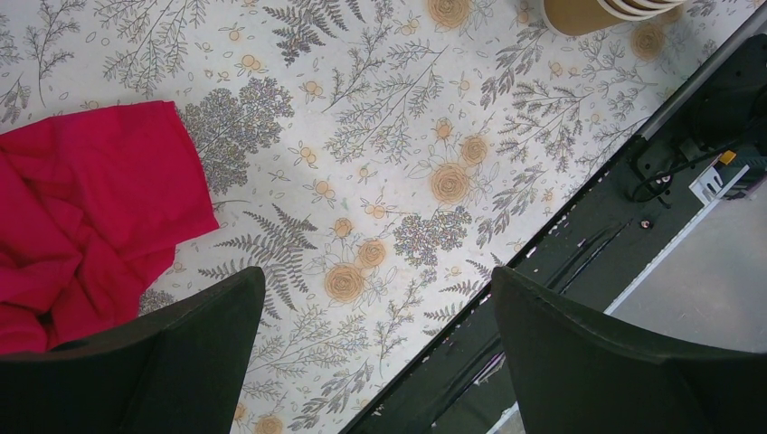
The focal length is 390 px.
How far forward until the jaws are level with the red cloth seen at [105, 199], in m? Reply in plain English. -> The approach-axis offset between the TCP and the red cloth seen at [105, 199] is 0.148 m.
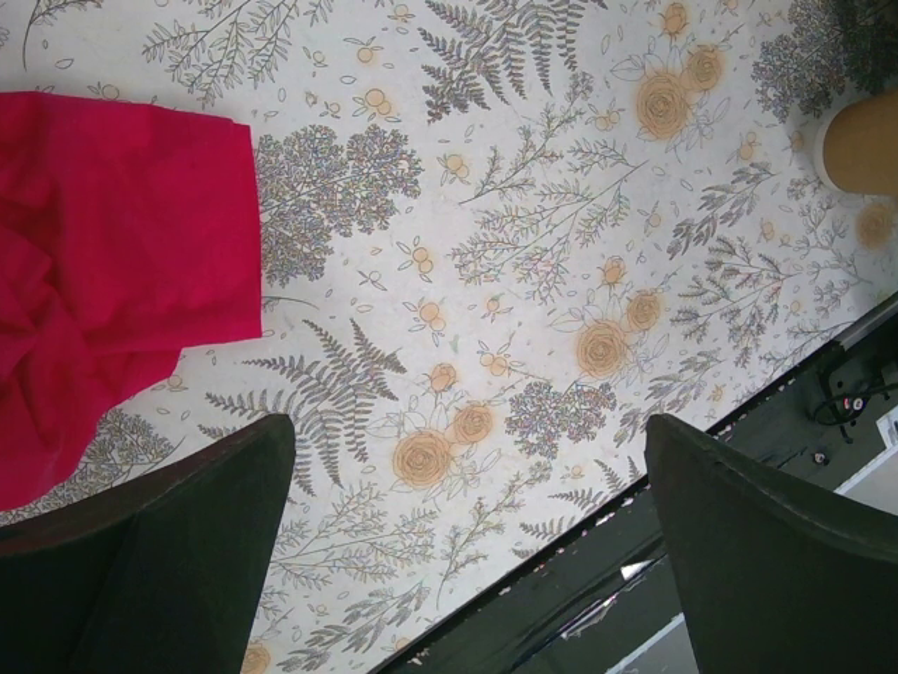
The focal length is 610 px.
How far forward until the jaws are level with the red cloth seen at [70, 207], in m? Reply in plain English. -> The approach-axis offset between the TCP and the red cloth seen at [70, 207] is 0.163 m.
